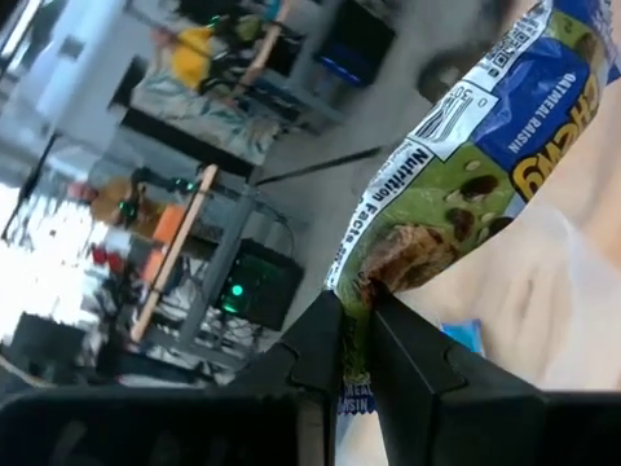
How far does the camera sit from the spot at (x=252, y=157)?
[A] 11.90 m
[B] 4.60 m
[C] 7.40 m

B

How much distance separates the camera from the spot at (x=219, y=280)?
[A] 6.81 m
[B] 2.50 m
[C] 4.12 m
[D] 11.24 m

B

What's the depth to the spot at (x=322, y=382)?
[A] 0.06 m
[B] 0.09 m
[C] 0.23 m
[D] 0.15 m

A

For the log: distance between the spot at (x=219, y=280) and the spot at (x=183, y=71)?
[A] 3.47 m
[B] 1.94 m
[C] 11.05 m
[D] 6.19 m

B

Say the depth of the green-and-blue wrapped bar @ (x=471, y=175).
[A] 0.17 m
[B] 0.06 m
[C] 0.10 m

C

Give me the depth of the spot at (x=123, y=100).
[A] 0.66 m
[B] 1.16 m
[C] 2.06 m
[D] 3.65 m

D

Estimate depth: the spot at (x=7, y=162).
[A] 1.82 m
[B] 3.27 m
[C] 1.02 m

B

